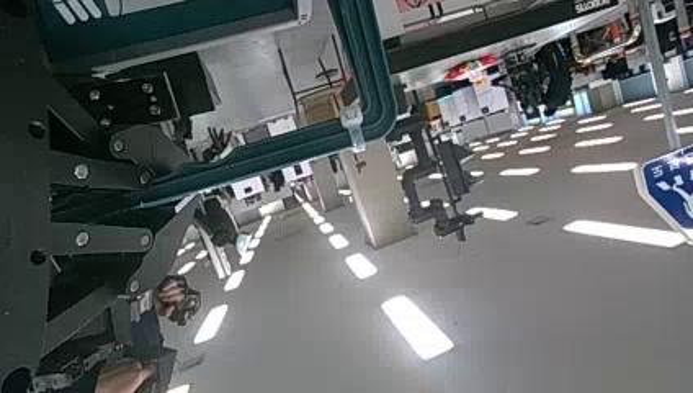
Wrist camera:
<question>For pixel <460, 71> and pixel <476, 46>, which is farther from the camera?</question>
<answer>Pixel <460, 71>.</answer>
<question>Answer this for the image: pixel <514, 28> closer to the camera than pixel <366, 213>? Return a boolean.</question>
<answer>True</answer>
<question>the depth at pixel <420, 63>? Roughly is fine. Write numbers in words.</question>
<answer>One hundred forty-three centimetres.</answer>
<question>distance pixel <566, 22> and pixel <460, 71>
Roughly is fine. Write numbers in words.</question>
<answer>Forty-seven centimetres.</answer>
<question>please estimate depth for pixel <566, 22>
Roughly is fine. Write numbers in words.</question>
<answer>One hundred fifty-three centimetres.</answer>
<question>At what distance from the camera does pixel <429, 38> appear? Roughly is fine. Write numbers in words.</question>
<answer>One hundred forty-four centimetres.</answer>
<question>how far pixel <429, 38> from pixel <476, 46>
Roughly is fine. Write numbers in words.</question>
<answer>Twenty-one centimetres.</answer>
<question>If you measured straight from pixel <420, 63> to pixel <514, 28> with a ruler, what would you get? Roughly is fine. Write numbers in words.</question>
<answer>Forty-six centimetres.</answer>
